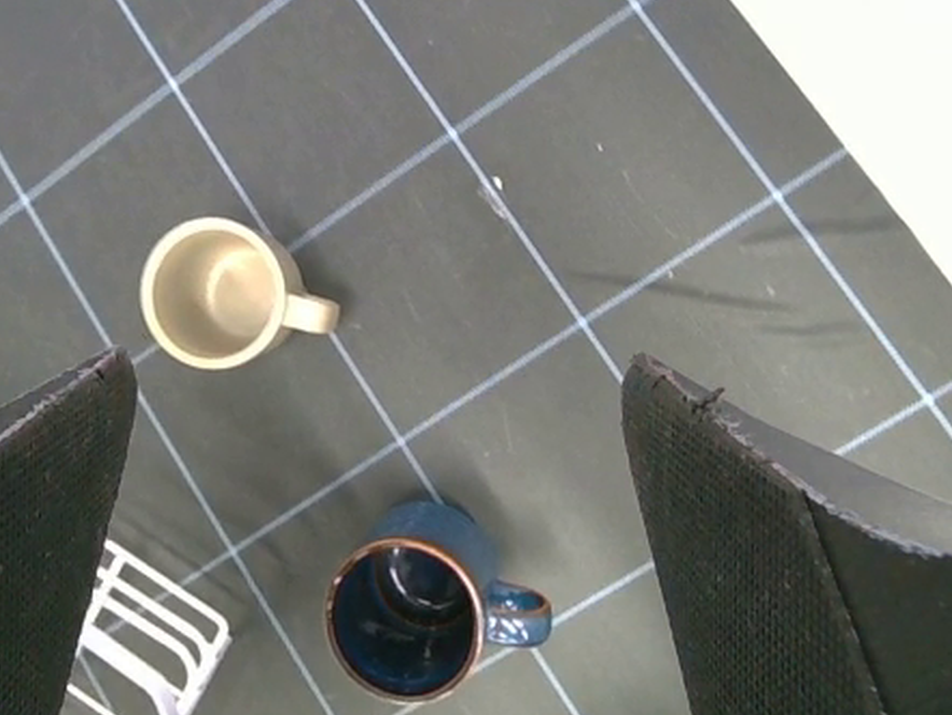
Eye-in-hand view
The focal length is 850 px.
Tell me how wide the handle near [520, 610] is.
2.5 centimetres

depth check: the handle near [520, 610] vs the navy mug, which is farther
the navy mug

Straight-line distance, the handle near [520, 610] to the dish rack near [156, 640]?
20.6 centimetres

